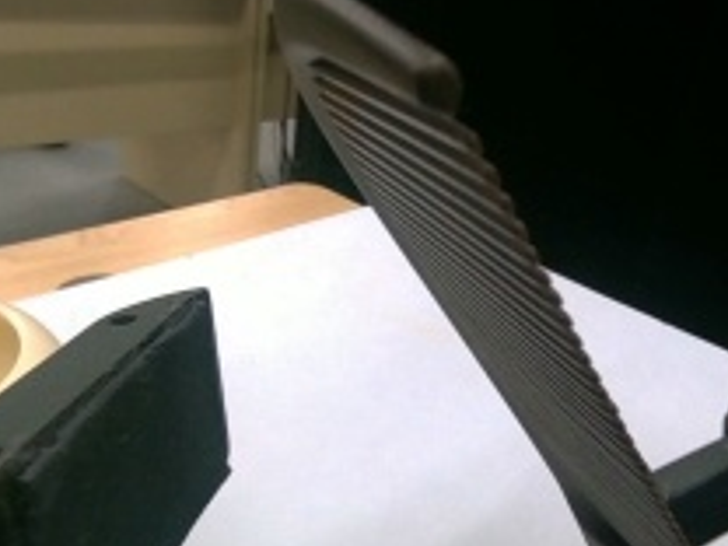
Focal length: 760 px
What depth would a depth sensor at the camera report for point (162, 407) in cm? 8.5
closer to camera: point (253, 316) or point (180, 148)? point (253, 316)
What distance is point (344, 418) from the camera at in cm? 37.7
